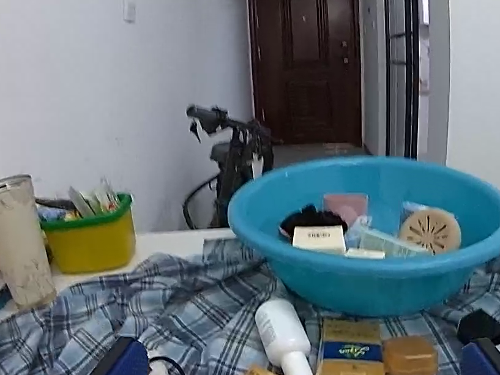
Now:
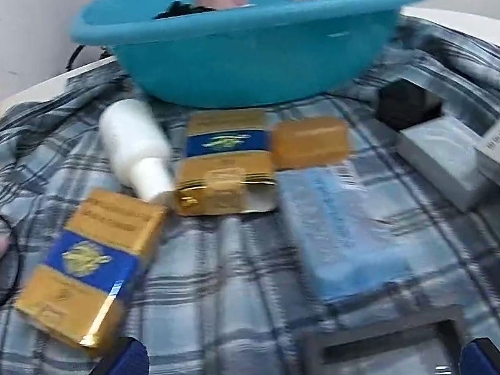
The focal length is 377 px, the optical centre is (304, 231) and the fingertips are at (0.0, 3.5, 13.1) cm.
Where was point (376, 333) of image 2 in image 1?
out of view
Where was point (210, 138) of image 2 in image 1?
[342, 346]
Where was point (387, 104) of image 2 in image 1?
[466, 330]
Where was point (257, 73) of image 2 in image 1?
[378, 298]
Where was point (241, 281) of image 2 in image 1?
out of view
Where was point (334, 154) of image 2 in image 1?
[426, 372]
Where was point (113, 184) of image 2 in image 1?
[264, 360]
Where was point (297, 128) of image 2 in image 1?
[404, 350]
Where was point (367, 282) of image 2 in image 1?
out of view
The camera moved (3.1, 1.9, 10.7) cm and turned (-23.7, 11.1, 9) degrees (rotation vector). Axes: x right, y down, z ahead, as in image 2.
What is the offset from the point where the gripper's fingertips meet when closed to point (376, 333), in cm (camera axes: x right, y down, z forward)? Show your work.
Match in image 1: out of view, so can't triangulate
Depth ~ 15.2 cm
Right of the camera ~ 3.0 cm
Down from the camera ~ 4.3 cm
Offset = (right, down, depth) - fingertips = (3.0, 4.3, 15.2) - (0.0, 3.5, 13.1) = (3.0, 0.8, 2.1) cm
Is that point where the fingertips would close? no
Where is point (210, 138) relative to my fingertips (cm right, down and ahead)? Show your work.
Match in image 1: (342, 346)
Lens distortion: too large to triangulate
Depth ~ 21.6 cm
Right of the camera ~ -5.7 cm
Down from the camera ~ -5.6 cm
Offset = (right, down, depth) - fingertips = (-5.7, -5.6, 21.6) - (0.0, 3.5, 13.1) = (-5.7, -9.1, 8.5) cm
Is that point where the fingertips would close? no
